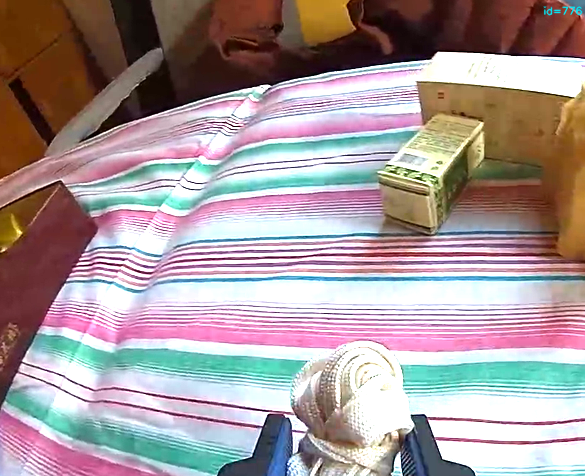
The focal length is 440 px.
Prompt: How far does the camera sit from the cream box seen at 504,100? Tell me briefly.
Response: Approximately 0.216 m.

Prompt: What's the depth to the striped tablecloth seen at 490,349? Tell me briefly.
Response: 0.157 m.

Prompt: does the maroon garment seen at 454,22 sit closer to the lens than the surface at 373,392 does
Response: No.

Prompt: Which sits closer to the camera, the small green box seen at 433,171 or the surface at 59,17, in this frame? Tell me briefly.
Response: It looks like the small green box seen at 433,171 is nearer.

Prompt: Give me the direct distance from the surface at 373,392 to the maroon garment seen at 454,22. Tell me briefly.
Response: Just about 0.512 m.

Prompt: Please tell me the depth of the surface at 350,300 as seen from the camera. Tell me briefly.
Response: 0.200 m.

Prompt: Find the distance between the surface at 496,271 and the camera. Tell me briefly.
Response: Close to 0.185 m.

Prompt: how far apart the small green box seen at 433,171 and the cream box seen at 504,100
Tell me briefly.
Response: roughly 0.068 m

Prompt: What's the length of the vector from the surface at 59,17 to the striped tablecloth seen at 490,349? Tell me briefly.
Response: Approximately 1.617 m.

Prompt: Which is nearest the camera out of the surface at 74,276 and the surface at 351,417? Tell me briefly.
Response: The surface at 351,417 is in front.

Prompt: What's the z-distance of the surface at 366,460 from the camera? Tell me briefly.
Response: Depth: 0.095 m.

